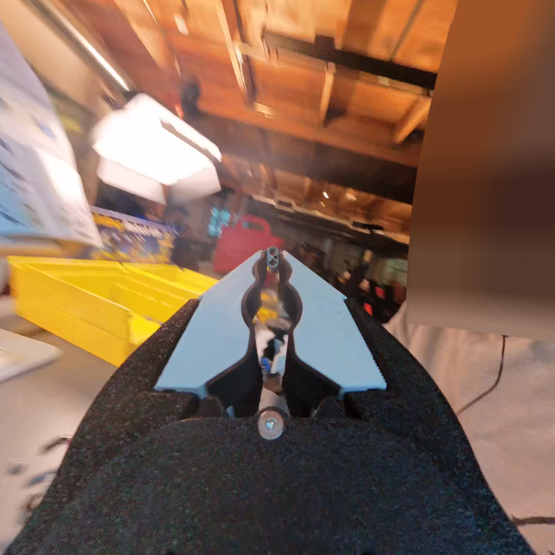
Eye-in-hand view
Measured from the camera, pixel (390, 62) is 7.7 feet away.
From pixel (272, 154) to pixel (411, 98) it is 7.1 feet.
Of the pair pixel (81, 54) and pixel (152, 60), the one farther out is pixel (152, 60).
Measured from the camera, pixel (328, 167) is 13.4 feet away.
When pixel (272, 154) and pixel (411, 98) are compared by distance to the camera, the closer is pixel (411, 98).
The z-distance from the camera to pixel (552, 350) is 0.7 feet.
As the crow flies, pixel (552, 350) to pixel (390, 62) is 10.5 feet.
